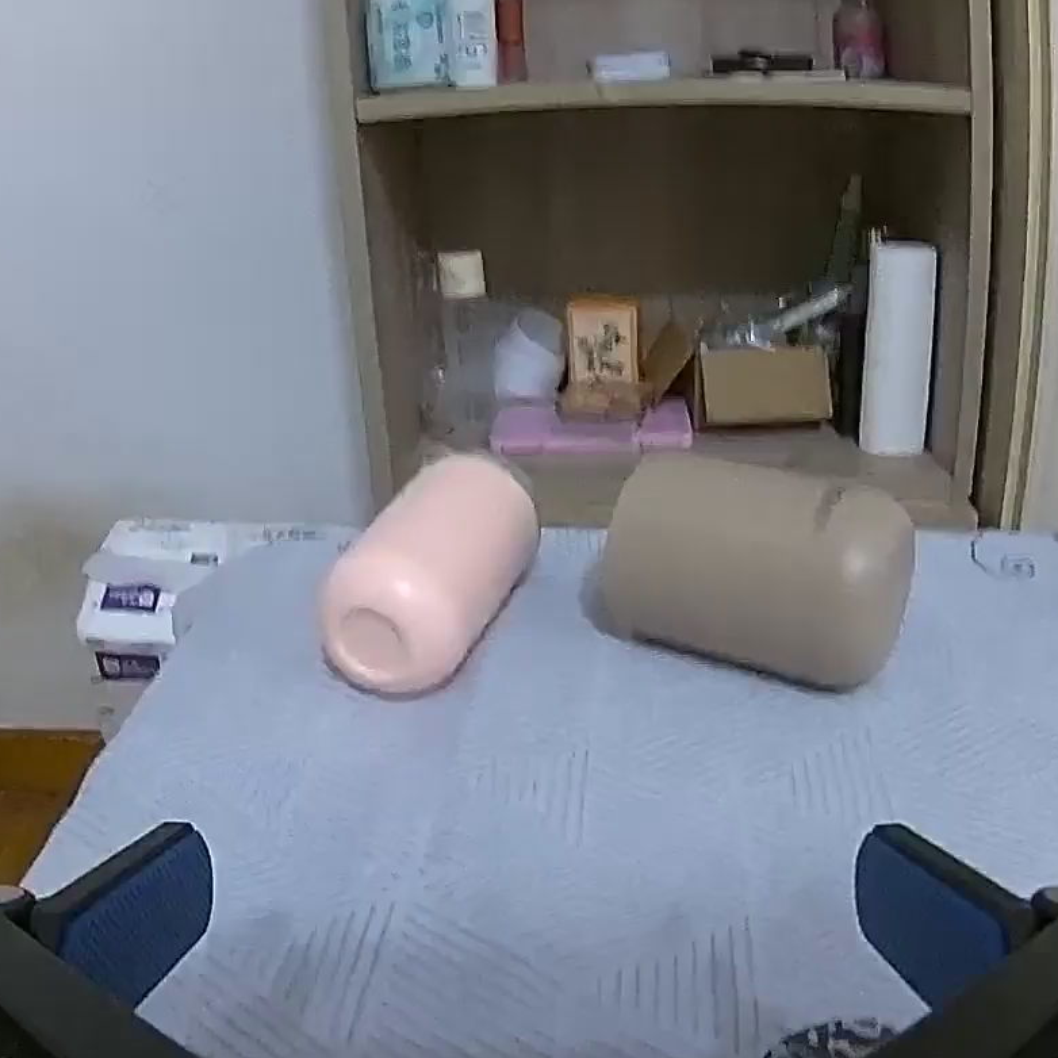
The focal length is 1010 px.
The large taupe cup seen at x=777, y=571 is how far from the pink cup seen at x=409, y=601? A rough figure will do. Approx. 13 centimeters
Find the distance between the large taupe cup seen at x=777, y=571 and the camera. A rough figure will do. Approx. 34 centimeters
How wide does the hand have to open to take the large taupe cup seen at x=777, y=571? A rough figure will do. Approx. 7 centimeters
What is the maximum extent of the large taupe cup seen at x=777, y=571? A rough figure will do. Approx. 11 centimeters
